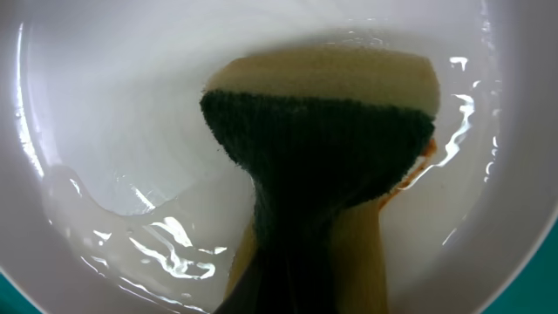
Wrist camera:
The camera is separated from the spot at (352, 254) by 94 millimeters.
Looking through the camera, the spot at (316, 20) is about 91 millimeters away.
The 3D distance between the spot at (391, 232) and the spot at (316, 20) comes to 78 millimeters.
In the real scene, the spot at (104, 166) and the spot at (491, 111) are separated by 138 millimeters, point to point.
